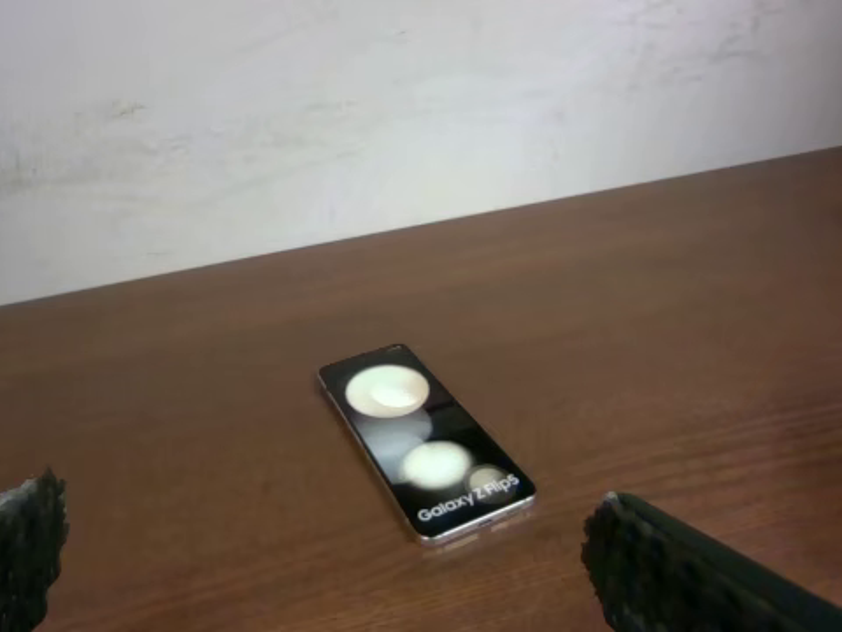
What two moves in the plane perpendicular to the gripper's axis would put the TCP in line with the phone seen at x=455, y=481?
0.065 meters to the right / 0.148 meters down

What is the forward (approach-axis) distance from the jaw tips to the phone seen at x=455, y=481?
Roughly 0.172 meters

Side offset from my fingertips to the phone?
0.065 meters to the right

